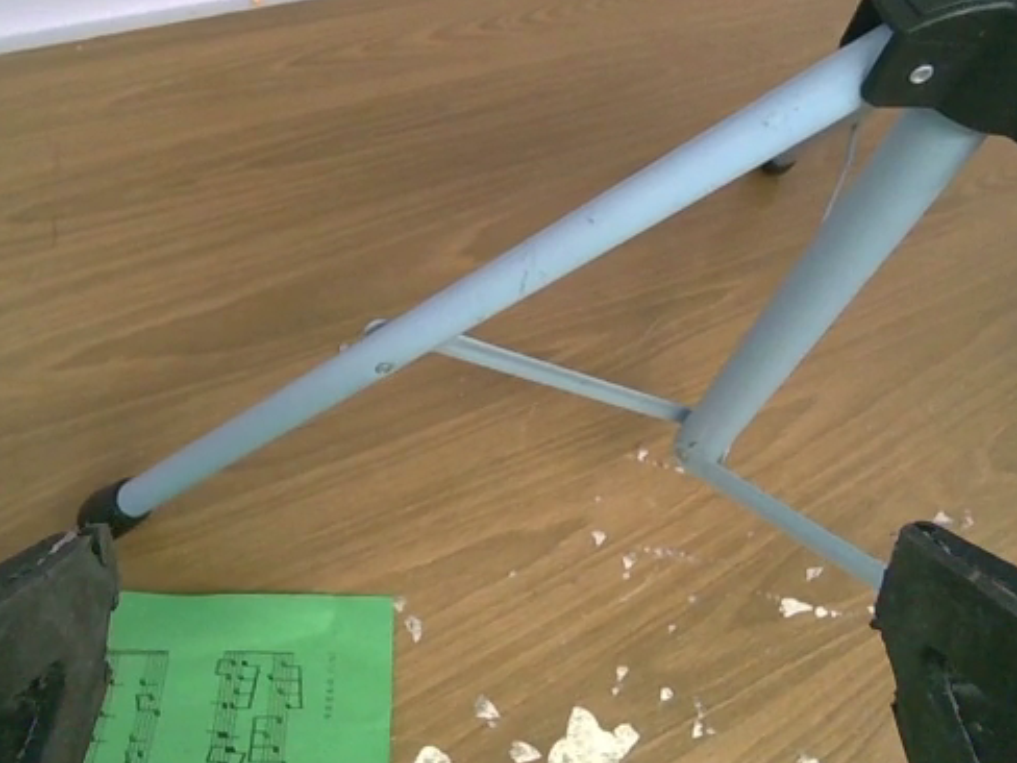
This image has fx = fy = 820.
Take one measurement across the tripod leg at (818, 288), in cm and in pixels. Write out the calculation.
Real size: about 1.8 cm
Endpoints: (794, 269), (843, 308)
Size in the image = sqrt((843 - 794)^2 + (308 - 269)^2) = 63 px
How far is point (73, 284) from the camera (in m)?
0.376
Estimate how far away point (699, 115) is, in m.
0.512
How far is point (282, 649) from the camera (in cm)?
29.6
